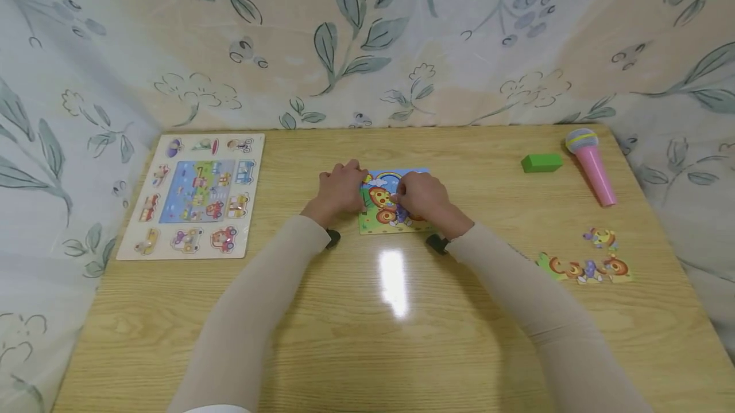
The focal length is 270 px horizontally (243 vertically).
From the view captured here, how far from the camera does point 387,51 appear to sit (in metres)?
0.408

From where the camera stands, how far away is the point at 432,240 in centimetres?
47.5

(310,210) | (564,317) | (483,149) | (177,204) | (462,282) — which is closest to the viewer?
(564,317)

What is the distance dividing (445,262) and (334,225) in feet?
0.687

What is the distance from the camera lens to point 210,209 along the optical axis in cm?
50.9

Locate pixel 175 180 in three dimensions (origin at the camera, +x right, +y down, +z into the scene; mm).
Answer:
(-377, -57, 535)

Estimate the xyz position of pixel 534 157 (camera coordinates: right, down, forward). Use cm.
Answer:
(33.7, -10.9, 53.7)

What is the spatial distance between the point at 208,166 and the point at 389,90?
39.5cm

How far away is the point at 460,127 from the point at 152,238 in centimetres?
66.2

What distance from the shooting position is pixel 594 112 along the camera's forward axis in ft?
1.909

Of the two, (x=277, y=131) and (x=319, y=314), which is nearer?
(x=319, y=314)

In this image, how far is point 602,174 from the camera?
1.695 feet

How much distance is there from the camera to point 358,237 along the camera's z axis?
493 mm

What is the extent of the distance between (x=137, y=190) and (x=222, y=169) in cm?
16.8

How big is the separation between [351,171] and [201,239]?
0.304 metres

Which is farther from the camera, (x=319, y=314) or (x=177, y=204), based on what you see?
(x=177, y=204)

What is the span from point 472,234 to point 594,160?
36.5 cm

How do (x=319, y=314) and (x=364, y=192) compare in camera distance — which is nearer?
(x=319, y=314)

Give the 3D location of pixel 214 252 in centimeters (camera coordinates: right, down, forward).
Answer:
(-26.7, 9.0, 47.5)

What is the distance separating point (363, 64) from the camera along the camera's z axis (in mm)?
432

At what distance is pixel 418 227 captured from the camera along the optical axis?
493 millimetres

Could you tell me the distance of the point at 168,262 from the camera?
0.472 m

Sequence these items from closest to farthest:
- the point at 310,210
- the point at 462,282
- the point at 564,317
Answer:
the point at 564,317
the point at 310,210
the point at 462,282
